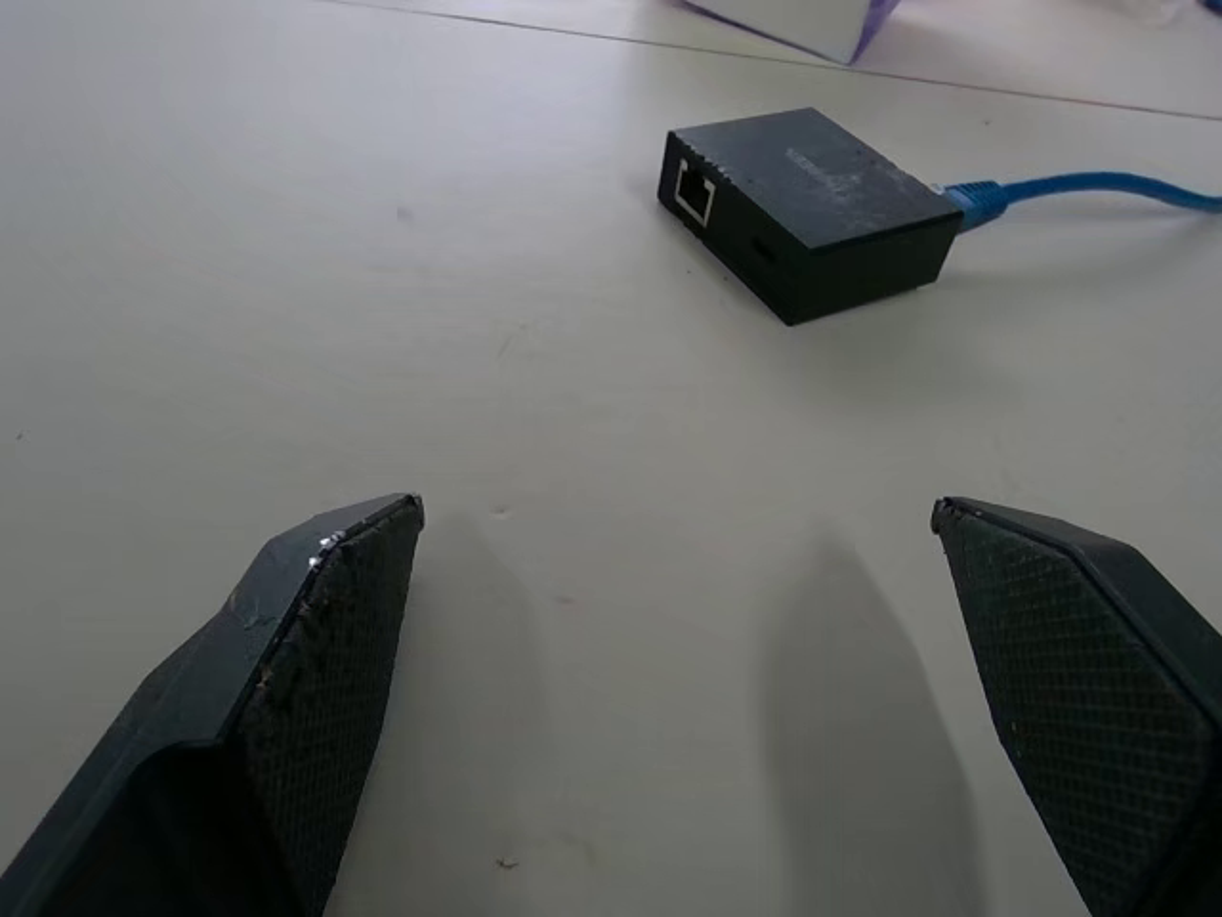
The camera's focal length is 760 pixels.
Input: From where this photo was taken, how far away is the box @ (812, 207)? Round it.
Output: 16 centimetres
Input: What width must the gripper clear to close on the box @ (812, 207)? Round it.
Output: 7 centimetres
